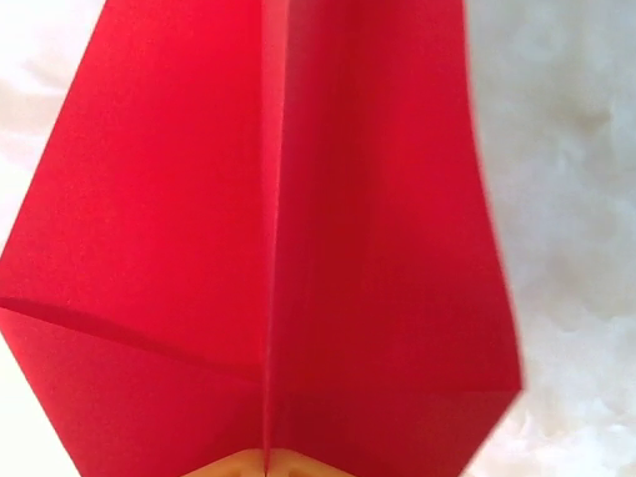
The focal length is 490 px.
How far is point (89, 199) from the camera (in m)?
0.129
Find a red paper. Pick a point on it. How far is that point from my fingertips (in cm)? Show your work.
Where the fingertips would meet: pixel (268, 474), depth ≈ 9.3 cm
Red paper: pixel (249, 259), depth ≈ 13.0 cm
Forward = object depth - fingertip depth = 13.0 - 9.3 = 3.7 cm
Right of the fingertips ≈ -0.5 cm
Down from the fingertips ≈ -4.3 cm
Total distance = sqrt(forward^2 + right^2 + down^2) = sqrt(3.7^2 + (-0.5)^2 + (-4.3)^2) = 5.7 cm
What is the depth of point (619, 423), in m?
0.158
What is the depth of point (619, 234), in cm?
15.0
